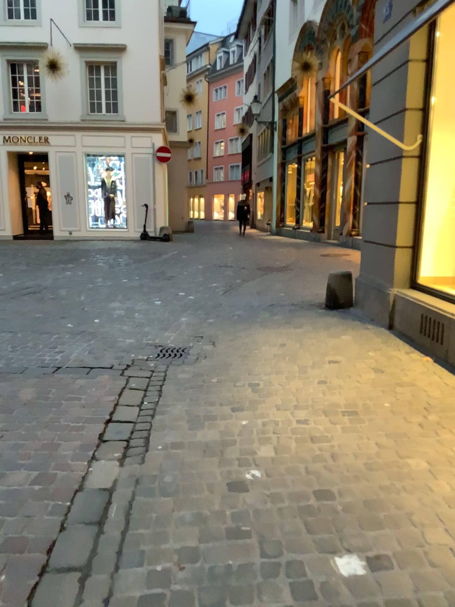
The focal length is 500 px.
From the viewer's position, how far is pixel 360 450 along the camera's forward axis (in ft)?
8.16

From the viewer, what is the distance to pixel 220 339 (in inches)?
180

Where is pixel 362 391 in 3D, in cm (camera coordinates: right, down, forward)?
(89, 62, 326)

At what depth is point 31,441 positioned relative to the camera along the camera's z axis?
2.64m

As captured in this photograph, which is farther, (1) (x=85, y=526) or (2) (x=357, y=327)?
(2) (x=357, y=327)

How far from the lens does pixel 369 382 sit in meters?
3.42

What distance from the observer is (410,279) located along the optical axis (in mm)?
4668

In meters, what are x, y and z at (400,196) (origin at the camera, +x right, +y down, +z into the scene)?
(1.62, -0.93, 4.64)

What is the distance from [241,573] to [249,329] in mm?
3211

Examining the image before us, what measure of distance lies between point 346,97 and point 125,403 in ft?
9.18

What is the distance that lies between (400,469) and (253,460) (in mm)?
686

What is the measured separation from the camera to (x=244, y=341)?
4480mm

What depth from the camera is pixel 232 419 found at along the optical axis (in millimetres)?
2928

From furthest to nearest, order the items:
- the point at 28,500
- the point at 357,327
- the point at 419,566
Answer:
the point at 357,327, the point at 28,500, the point at 419,566

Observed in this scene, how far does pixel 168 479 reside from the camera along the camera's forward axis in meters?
2.31

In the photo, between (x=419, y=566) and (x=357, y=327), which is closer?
(x=419, y=566)

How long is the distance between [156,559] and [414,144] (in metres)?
4.05

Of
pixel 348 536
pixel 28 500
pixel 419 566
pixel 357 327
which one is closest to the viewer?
pixel 419 566

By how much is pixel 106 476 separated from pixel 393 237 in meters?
3.54

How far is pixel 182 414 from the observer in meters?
3.02

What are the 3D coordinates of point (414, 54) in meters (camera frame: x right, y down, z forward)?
(1.67, -2.15, 4.43)

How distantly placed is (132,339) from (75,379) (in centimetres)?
105

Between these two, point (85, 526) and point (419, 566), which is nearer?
point (419, 566)
